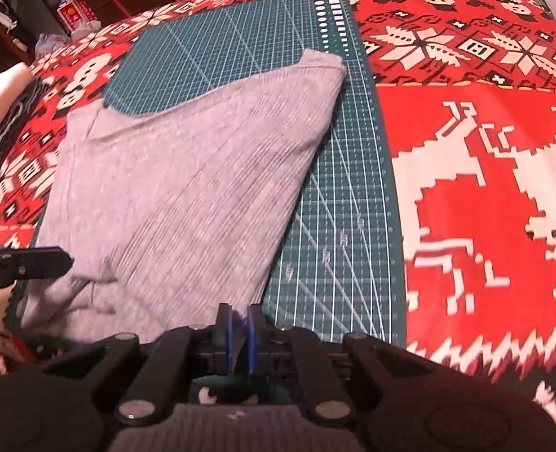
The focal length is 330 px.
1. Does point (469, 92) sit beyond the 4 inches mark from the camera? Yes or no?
yes
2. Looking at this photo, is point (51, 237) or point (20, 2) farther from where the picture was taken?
point (20, 2)
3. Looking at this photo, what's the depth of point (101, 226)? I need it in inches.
8.0 inches
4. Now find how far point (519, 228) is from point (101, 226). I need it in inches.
10.8 inches
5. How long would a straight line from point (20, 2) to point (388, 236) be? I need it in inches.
107.5 inches
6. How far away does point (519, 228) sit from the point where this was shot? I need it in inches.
6.6 inches
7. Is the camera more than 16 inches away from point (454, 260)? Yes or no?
no
